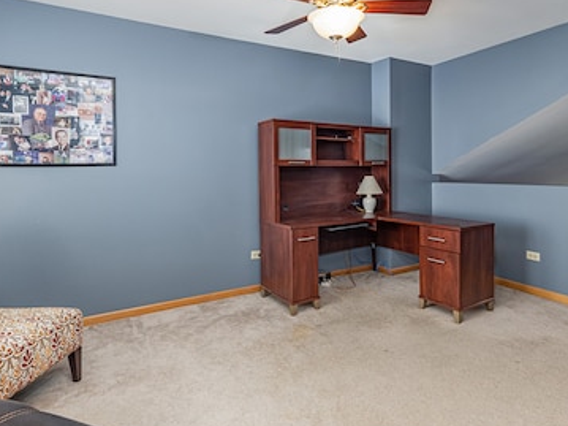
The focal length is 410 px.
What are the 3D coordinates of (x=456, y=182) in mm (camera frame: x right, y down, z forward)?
(2081, -365, 4709)

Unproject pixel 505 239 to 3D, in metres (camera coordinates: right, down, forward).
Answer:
(2.30, 0.27, 4.04)

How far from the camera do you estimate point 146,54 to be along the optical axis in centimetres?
357

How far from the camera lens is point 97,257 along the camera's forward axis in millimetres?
3488

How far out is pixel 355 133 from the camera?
14.0ft

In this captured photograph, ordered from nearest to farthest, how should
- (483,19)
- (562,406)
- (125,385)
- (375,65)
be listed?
(562,406)
(125,385)
(483,19)
(375,65)

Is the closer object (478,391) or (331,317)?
(478,391)

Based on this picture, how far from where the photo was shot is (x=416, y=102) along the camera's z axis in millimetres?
4696

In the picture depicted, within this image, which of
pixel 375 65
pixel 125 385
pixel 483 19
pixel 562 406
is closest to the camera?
pixel 562 406

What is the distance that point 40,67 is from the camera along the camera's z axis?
3.22m

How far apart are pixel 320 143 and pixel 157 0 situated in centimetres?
202

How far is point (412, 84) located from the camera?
465 centimetres

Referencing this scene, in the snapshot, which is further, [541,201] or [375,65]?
[375,65]

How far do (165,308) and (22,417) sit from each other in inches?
93.0

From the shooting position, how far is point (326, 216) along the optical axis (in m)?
4.26

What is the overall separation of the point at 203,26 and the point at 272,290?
2.45 m

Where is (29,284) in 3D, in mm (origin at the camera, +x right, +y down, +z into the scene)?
(-1898, 530, 3277)

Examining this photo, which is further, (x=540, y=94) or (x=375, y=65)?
(x=375, y=65)

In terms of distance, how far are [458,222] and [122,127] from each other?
2.96m

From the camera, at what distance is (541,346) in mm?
2719

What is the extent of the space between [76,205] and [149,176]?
1.96ft

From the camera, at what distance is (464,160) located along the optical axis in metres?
4.56

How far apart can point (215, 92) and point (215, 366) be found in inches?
95.7
